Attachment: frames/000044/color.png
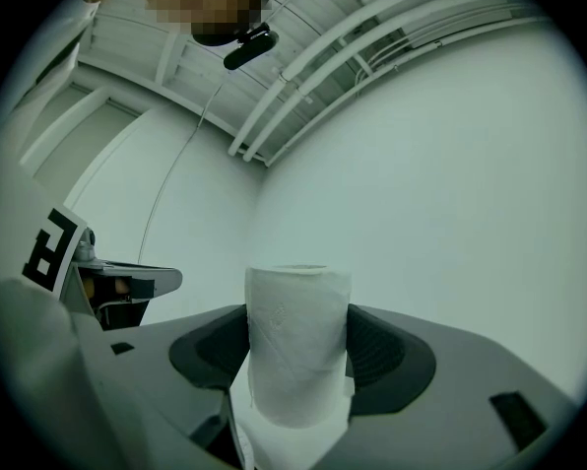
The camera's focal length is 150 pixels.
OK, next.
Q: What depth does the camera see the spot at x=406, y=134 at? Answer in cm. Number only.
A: 47.4
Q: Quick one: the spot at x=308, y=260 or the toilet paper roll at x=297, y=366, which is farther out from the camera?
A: spot at x=308, y=260
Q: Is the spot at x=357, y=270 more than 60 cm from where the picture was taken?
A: nope
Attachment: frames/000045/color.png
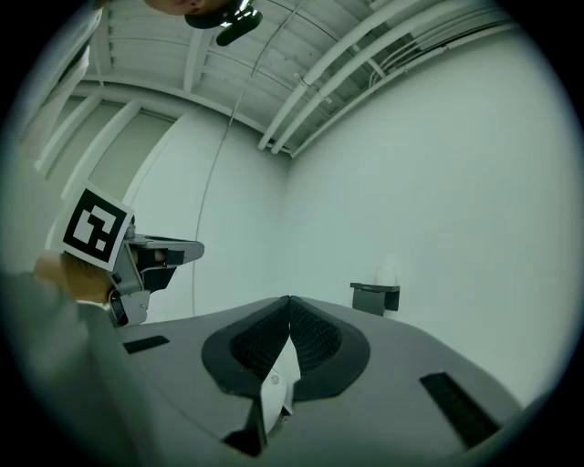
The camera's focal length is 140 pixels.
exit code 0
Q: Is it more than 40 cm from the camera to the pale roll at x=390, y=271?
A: yep
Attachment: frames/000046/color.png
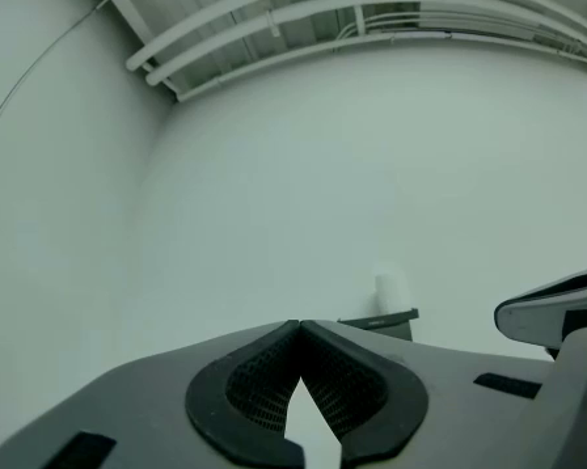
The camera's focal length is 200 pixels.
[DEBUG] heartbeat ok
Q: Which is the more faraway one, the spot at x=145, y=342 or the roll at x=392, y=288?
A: spot at x=145, y=342
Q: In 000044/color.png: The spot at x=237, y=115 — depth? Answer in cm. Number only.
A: 130.7
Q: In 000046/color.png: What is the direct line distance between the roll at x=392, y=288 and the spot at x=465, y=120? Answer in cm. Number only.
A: 80.2
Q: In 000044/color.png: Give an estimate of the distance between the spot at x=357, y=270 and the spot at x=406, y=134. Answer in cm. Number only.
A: 62.1
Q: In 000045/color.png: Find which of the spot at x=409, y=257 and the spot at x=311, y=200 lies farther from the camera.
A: spot at x=311, y=200
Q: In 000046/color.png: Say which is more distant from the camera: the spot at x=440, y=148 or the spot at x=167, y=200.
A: spot at x=167, y=200
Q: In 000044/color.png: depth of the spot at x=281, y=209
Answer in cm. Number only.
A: 101.9
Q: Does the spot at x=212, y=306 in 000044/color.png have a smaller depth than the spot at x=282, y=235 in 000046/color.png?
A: nope
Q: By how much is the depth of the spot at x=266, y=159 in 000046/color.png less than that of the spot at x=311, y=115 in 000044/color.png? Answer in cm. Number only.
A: 50.6
